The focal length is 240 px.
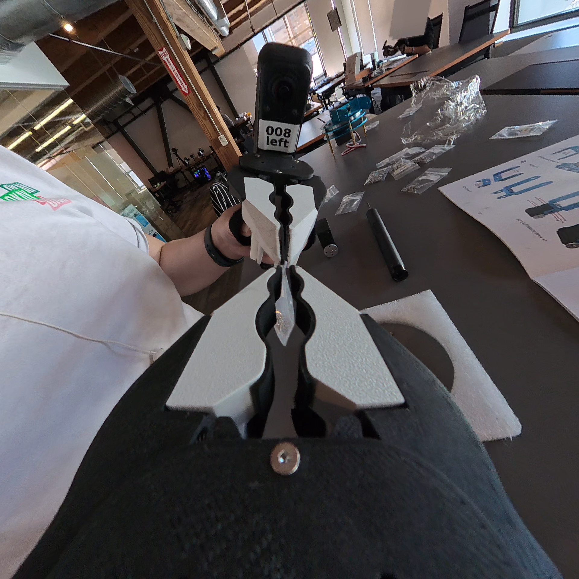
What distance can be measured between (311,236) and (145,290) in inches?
8.05

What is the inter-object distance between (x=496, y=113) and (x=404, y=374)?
60.4 cm

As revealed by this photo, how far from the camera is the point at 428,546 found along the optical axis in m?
0.04

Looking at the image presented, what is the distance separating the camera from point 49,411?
0.17 metres

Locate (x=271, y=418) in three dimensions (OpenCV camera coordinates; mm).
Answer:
(-16, 115, 217)

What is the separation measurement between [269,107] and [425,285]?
0.22m

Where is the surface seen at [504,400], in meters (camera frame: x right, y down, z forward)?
(0.129, 0.066, 0.146)

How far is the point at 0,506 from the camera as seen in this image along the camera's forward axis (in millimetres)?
145

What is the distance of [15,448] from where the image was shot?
0.509 feet

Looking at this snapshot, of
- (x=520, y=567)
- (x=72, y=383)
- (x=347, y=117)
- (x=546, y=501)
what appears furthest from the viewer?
(x=347, y=117)

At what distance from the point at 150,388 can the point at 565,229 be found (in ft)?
1.05

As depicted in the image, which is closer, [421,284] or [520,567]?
[520,567]

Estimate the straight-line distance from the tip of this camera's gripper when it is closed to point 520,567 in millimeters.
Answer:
134

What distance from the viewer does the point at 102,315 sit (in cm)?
23.2

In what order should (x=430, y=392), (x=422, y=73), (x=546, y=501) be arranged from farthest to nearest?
(x=422, y=73), (x=546, y=501), (x=430, y=392)

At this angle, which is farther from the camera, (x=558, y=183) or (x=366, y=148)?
(x=366, y=148)

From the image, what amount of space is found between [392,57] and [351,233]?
503.5 centimetres

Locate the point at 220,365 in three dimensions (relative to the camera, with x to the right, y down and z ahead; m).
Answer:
(-0.021, 0.024, 0.075)

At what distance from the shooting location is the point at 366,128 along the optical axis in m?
0.72

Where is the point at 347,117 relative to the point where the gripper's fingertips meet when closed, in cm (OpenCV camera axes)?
(14.0, -39.8, 42.8)

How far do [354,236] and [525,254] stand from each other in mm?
192

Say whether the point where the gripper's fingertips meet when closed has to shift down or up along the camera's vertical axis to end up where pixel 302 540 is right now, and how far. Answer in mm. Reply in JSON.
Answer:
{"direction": "down", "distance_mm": 55}

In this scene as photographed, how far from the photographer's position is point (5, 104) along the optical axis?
280.0cm

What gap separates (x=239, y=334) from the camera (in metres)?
0.09

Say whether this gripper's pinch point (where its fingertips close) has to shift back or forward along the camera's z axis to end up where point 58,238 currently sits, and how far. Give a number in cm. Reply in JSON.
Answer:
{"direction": "forward", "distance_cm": 7.8}

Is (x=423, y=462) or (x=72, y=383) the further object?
(x=72, y=383)

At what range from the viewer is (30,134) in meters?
2.97
